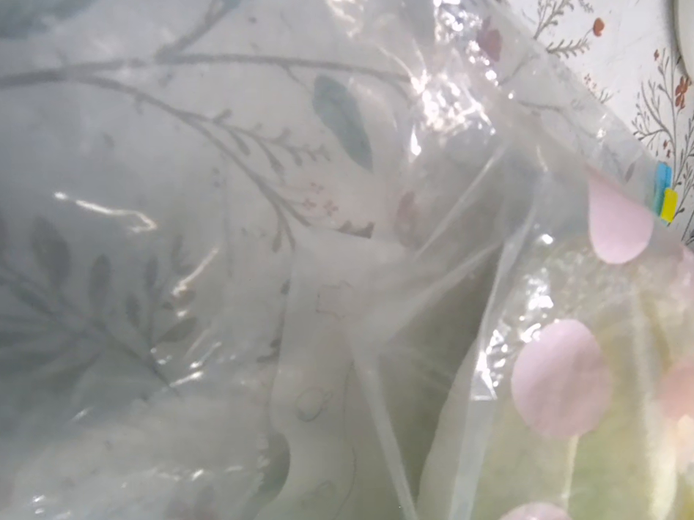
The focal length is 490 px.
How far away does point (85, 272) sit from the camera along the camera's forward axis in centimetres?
10.0

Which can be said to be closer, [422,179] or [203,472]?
[203,472]

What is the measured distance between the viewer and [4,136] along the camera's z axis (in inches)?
3.62

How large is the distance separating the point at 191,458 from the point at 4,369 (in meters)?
0.040

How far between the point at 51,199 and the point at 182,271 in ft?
0.079

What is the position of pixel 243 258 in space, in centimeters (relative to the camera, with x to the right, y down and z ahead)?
(-2.2, 0.0, 11.6)

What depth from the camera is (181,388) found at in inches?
4.43

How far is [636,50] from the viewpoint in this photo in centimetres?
18.9

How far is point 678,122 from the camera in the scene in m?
0.221

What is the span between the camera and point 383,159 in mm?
132

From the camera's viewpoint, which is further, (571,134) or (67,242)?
(571,134)

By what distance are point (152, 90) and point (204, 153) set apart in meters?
0.013

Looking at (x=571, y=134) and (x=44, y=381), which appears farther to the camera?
(x=571, y=134)

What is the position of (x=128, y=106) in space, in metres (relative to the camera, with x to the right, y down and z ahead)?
(-0.037, -0.024, 0.100)

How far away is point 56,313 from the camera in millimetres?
98

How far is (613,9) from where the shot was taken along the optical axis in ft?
0.576

